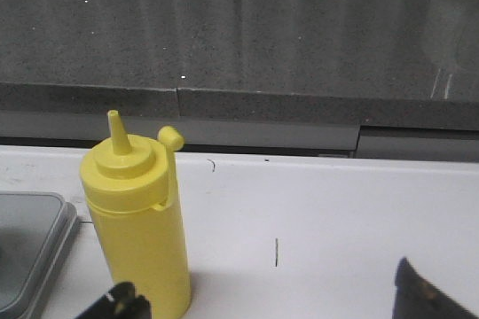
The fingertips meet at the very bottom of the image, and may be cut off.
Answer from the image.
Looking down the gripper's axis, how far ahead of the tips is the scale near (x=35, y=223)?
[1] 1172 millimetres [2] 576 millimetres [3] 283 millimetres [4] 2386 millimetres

3

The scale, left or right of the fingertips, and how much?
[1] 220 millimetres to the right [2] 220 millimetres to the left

2

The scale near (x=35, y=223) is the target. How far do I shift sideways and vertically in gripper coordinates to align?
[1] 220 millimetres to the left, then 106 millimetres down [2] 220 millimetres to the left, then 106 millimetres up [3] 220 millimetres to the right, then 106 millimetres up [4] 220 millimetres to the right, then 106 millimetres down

1

